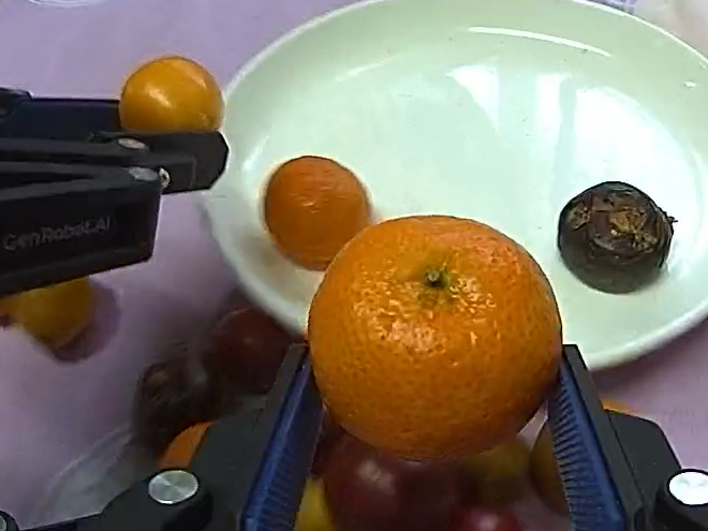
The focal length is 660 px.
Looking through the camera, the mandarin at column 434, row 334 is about 96 millimetres away.
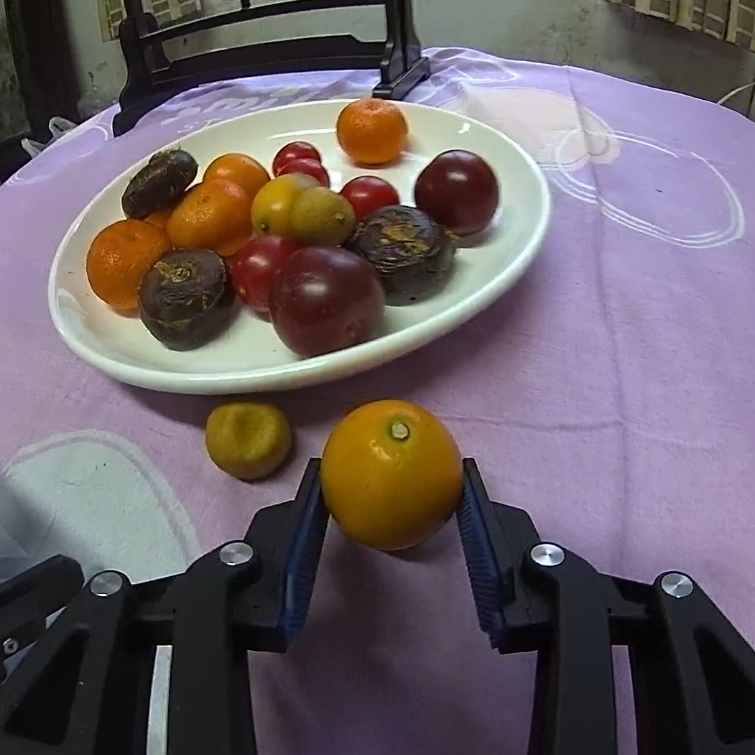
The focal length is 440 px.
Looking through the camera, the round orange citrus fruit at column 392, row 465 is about 95 millimetres away.
